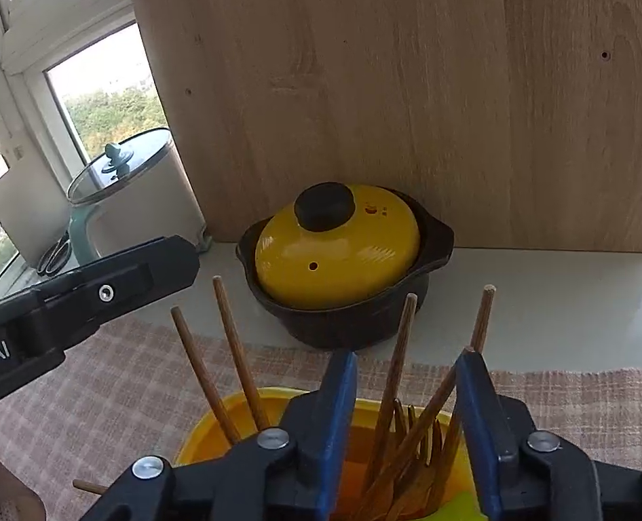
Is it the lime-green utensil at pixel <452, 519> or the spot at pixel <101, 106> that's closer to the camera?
the lime-green utensil at pixel <452, 519>
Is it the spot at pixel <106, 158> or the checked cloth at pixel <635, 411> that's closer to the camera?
the checked cloth at pixel <635, 411>
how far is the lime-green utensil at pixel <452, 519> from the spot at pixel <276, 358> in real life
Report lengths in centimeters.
25.4 cm
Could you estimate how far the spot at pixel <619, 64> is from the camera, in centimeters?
24.7 cm
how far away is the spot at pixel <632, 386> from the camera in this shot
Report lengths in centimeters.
24.7 cm
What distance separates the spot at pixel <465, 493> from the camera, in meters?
0.151 m
